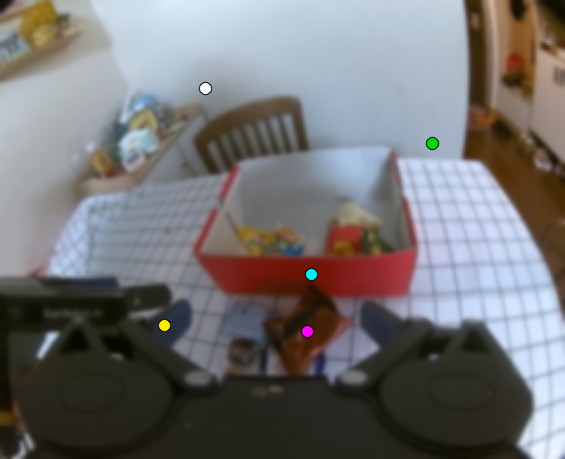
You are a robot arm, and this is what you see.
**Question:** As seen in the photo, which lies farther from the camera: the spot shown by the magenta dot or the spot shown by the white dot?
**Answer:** spot shown by the white dot

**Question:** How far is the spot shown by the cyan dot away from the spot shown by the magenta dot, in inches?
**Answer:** 2.7

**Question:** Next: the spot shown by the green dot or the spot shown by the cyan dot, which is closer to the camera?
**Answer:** spot shown by the cyan dot

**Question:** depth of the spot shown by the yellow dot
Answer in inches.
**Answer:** 3.7

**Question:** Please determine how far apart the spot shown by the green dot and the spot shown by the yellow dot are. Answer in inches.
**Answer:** 54.3

